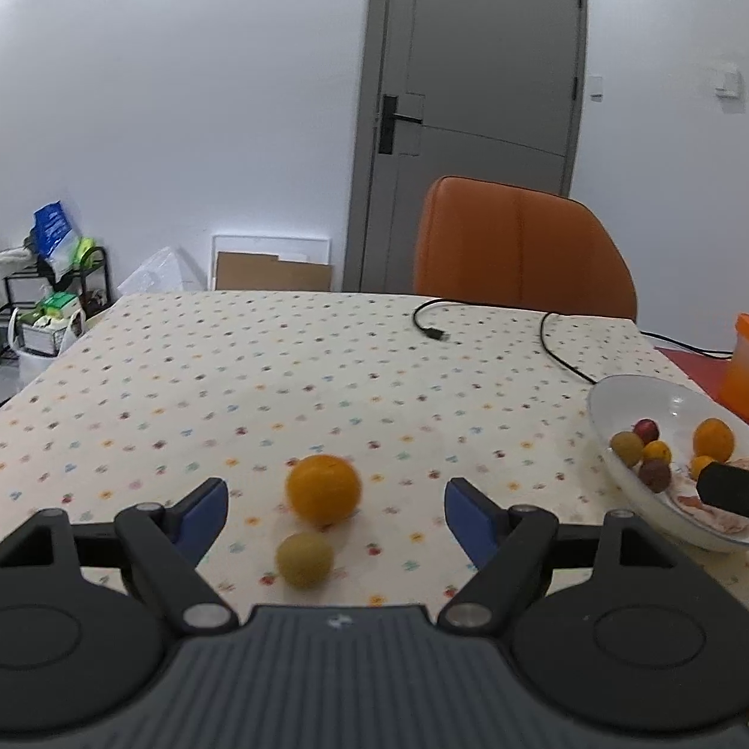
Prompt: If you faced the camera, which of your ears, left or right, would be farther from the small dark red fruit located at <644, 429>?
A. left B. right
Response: B. right

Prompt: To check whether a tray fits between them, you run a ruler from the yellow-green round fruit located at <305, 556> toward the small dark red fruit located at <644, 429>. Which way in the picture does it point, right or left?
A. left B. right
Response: B. right

